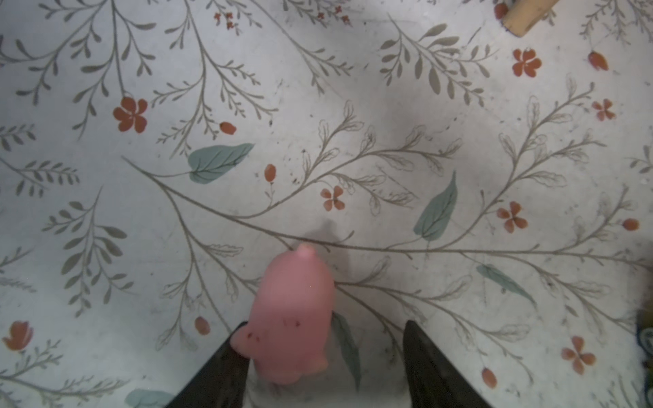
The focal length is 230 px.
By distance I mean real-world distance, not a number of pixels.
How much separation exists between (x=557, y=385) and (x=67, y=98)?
26.6 cm

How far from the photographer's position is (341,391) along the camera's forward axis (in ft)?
0.33

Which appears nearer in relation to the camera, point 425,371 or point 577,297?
point 425,371

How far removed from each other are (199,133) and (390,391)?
0.14 metres

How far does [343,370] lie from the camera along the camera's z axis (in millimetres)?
101

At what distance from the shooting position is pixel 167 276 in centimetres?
10.5

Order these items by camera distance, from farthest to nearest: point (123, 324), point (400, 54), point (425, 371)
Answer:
point (400, 54) > point (123, 324) > point (425, 371)

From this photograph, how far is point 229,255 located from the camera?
0.11 m

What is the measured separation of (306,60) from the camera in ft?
0.40

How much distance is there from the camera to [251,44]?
122 millimetres

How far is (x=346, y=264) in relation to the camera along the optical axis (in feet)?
0.35

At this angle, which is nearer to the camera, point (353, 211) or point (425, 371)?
point (425, 371)

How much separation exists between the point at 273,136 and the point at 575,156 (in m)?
0.15

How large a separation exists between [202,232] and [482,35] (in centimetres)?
17.4

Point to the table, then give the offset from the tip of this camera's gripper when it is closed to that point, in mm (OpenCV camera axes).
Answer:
(459, 141), offset (68, -81, 22)

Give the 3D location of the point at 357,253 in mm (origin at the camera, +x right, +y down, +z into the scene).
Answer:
(14, 22, 108)

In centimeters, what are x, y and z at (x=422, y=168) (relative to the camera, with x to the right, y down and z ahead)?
(4.7, -1.7, 11.4)

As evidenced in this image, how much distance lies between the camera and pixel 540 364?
10.2 cm

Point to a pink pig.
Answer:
(293, 311)
